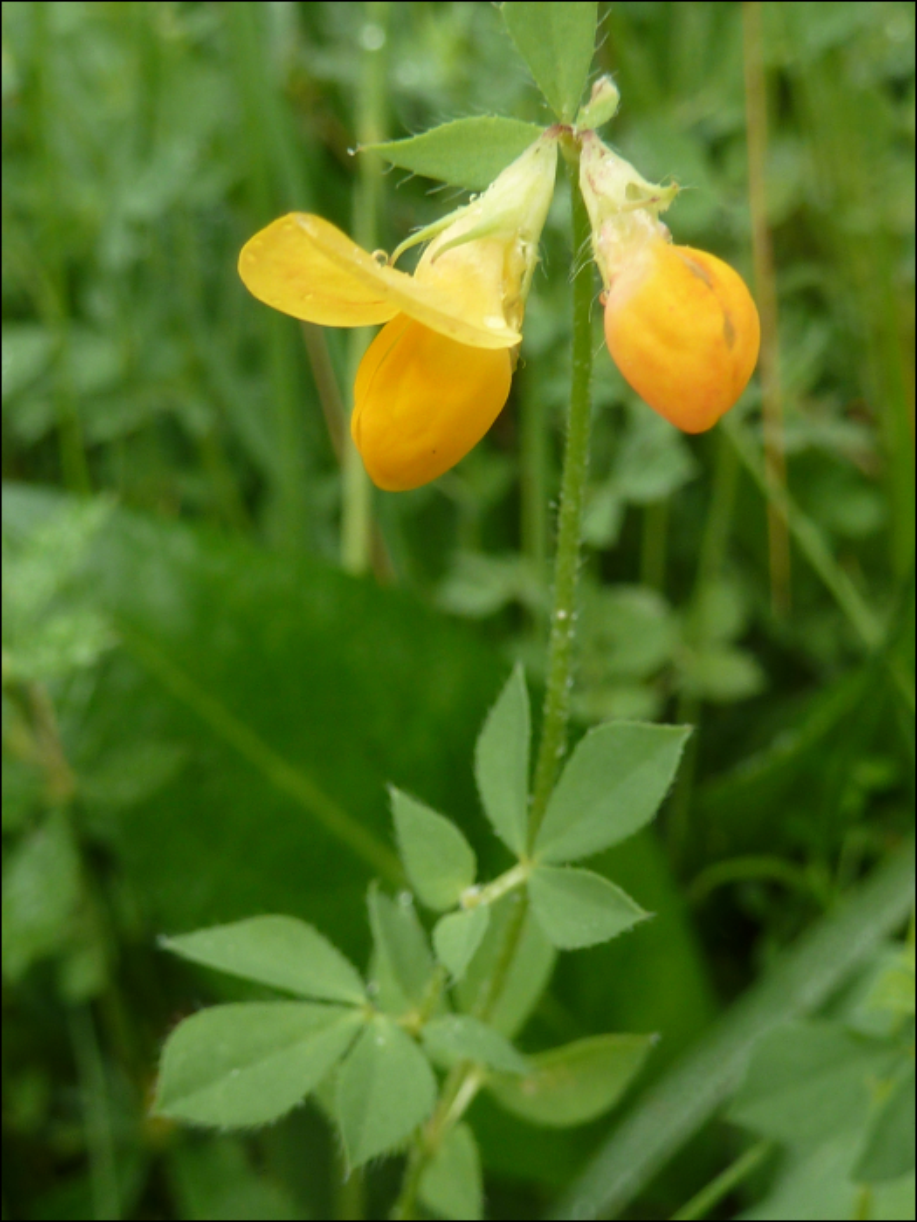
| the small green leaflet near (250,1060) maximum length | 1.1cm. |
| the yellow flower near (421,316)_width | 1.1cm. |
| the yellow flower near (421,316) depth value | 6.4cm. |
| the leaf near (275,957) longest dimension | 1.0cm. |
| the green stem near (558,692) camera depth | 7.7cm. |
